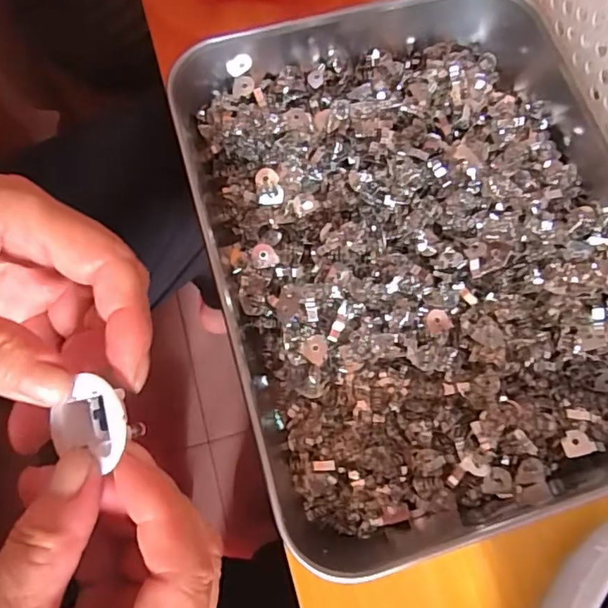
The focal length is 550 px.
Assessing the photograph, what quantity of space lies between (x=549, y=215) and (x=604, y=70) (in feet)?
0.276

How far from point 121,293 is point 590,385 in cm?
21.3

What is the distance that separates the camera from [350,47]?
1.021ft

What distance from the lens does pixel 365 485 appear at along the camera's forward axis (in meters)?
0.248

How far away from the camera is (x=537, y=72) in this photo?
0.303 m

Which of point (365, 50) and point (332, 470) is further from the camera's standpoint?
point (365, 50)

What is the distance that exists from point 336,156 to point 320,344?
103 millimetres

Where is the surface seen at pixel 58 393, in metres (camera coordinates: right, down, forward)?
(-0.078, 0.028, 0.177)

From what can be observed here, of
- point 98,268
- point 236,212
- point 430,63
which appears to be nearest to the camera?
point 98,268

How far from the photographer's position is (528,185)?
0.267 meters

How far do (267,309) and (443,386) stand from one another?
90 millimetres

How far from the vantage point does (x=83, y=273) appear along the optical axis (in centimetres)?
18.4

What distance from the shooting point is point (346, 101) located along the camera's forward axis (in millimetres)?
293

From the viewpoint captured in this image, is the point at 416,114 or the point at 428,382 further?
the point at 416,114

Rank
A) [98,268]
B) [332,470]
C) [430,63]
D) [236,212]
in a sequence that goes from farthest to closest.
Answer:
[430,63] → [236,212] → [332,470] → [98,268]

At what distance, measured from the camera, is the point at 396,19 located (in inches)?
11.53

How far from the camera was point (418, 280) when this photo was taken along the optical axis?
0.270 metres

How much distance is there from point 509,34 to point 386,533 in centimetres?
26.7

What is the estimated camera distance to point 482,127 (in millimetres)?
283

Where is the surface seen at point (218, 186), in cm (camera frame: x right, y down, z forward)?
(-4.5, -6.3, 29.0)

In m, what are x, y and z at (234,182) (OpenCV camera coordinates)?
(-0.036, -0.064, 0.289)

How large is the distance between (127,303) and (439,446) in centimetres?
15.1
